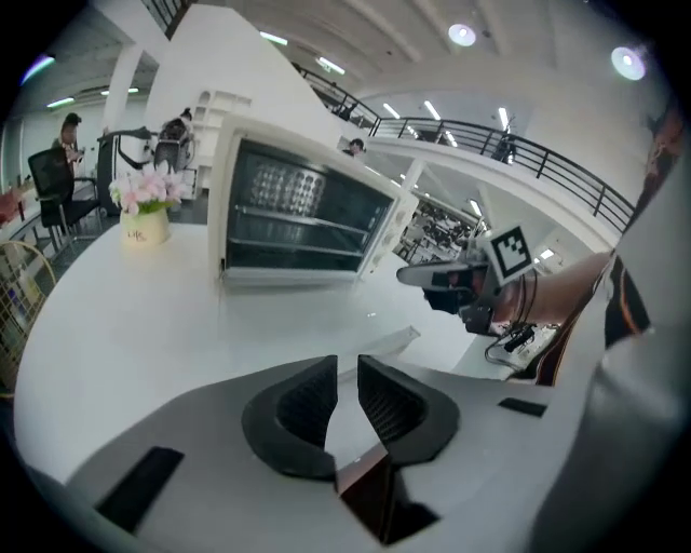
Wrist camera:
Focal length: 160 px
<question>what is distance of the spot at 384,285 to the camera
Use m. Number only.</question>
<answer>0.529</answer>
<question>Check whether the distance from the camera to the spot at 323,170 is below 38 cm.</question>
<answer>Yes</answer>
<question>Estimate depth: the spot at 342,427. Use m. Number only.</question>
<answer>0.170</answer>
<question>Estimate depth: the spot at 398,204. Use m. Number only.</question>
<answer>0.359</answer>
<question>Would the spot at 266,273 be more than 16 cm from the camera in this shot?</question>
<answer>Yes</answer>
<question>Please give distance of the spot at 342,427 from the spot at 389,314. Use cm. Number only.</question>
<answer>28.5</answer>
